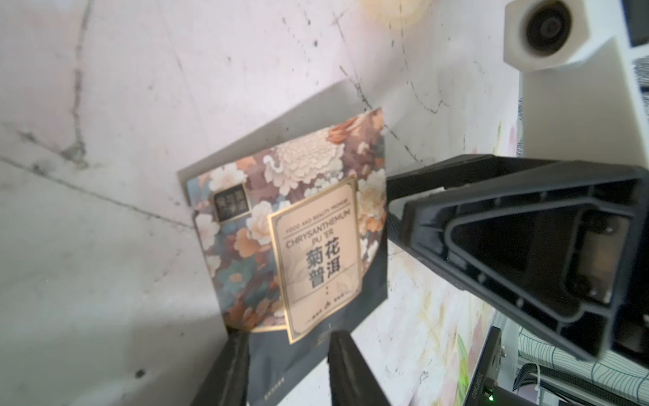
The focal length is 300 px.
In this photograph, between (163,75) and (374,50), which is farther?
(374,50)

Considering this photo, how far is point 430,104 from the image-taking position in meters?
0.198

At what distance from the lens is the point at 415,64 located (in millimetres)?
175

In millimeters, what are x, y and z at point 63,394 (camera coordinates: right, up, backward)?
(-56, -38, -62)

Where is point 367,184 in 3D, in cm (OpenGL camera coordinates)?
(1.6, 0.7, -12.3)

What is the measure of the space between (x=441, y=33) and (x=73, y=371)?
0.762ft

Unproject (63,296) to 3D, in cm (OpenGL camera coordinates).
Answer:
(-5.4, -1.8, -5.9)

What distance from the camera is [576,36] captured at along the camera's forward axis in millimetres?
129

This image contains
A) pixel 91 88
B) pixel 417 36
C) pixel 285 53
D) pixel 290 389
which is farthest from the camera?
pixel 417 36

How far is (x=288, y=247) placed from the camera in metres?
0.104

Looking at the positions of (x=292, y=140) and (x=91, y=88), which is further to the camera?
(x=292, y=140)

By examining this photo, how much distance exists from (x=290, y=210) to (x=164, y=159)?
4.3 cm

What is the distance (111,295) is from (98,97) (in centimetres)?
4.2

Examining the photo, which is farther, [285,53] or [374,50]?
[374,50]

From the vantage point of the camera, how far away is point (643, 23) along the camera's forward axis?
13.2 centimetres

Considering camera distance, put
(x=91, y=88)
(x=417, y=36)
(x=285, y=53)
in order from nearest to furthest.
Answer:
(x=91, y=88) < (x=285, y=53) < (x=417, y=36)

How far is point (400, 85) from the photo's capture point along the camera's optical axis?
0.535ft

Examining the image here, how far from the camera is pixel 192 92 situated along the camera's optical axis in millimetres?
73

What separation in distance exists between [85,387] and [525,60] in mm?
195

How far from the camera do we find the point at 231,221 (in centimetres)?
8.8

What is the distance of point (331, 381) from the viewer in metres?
0.097

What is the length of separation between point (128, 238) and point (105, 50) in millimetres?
39

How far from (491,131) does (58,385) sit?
0.377 m
